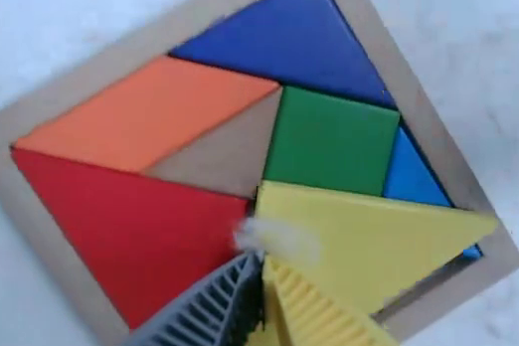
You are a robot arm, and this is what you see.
Suppose a tracker confused the two and placed the large blue triangle seen at (279, 42) at the orange parallelogram seen at (140, 111)'s location. In the image, is its error toward the right or left?
A. right
B. left
B. left

A puck slides from the red triangle seen at (140, 236) horizontally toward the right border of the image. Will it go over the image's central vertical line?
A. no
B. yes
B. yes

Is the x-value of the large blue triangle seen at (279, 42) larger than that of the orange parallelogram seen at (140, 111) in the image?
A. no
B. yes
B. yes

For the yellow triangle seen at (368, 236) to come early in a sideways sweep across the picture, which side should the sweep start on, right or left?
A. right
B. left
A. right

Were the wrist camera rolled upside down about its lens axis, would the red triangle seen at (140, 236) show up to the left or right of the small blue triangle seen at (408, 171)?
A. left
B. right
B. right

